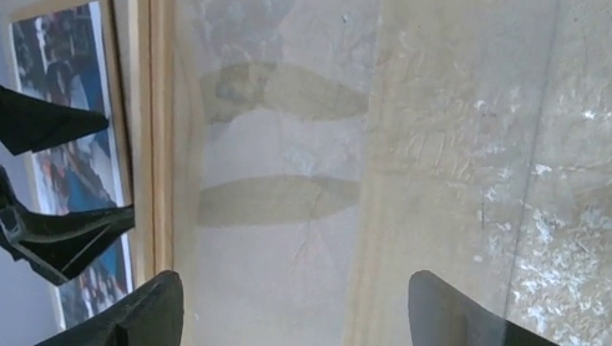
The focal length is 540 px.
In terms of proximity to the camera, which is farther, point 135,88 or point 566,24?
point 135,88

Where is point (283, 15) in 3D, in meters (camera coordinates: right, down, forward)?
(-0.010, -0.073, 0.259)

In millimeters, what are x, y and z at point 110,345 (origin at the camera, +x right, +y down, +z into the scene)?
(-34, 30, 90)

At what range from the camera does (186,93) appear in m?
0.35

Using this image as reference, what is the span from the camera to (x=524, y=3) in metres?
0.17

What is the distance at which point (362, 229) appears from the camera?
0.24 m

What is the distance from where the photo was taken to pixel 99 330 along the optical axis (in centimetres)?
9.5

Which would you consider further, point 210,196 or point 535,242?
point 210,196

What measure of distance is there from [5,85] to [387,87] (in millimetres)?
705

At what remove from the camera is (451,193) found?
19.9cm

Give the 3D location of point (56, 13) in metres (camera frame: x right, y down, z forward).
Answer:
(-0.230, -0.147, 0.511)

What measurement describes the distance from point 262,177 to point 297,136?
1.60 inches

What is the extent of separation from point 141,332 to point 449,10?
14.6 cm

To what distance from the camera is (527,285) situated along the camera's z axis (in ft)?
0.59

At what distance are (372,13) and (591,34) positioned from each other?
0.09 metres

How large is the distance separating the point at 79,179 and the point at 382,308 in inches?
16.18

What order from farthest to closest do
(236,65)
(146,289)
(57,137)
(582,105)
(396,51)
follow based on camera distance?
(57,137)
(236,65)
(396,51)
(582,105)
(146,289)

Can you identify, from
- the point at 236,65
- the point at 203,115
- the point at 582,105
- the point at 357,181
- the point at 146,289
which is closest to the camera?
the point at 146,289

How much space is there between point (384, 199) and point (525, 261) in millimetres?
65

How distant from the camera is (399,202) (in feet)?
0.72

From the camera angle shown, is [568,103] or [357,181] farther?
[357,181]

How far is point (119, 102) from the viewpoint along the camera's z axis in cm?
42.9

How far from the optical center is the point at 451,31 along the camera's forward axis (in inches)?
7.49
